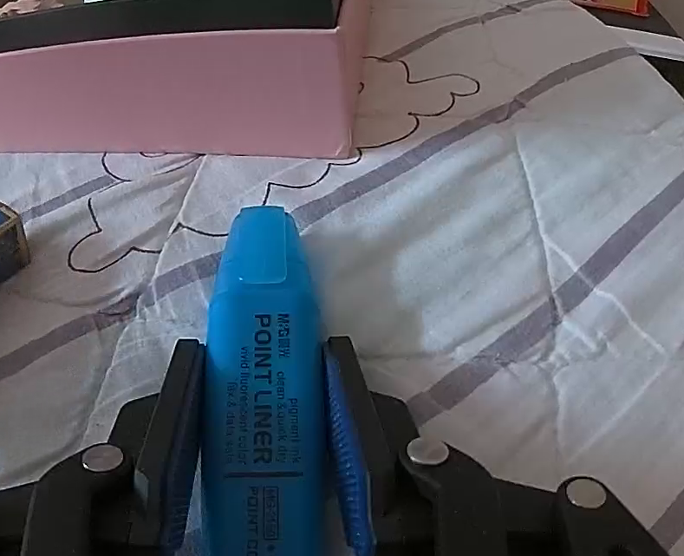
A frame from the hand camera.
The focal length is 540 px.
the spot at pixel (x=266, y=214) distance from viewpoint ... 14 centimetres.
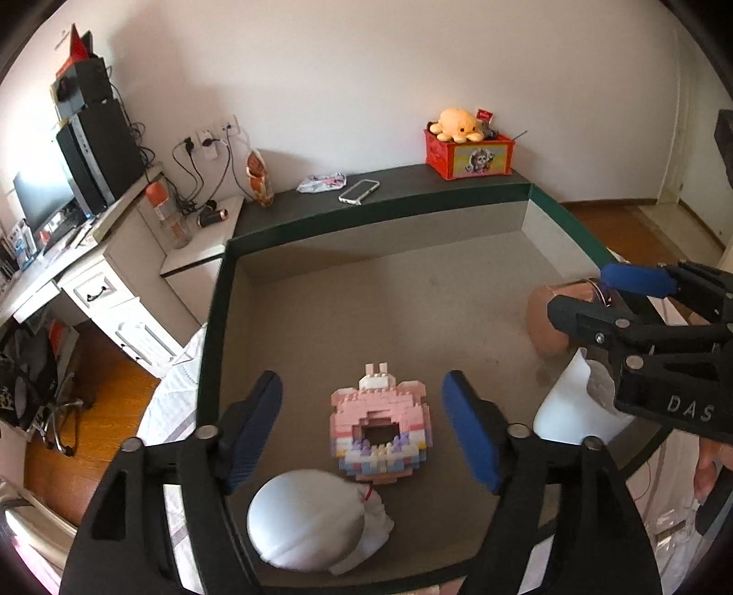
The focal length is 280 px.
the spot at pixel (x=305, y=516) distance from viewpoint ... 7 centimetres.
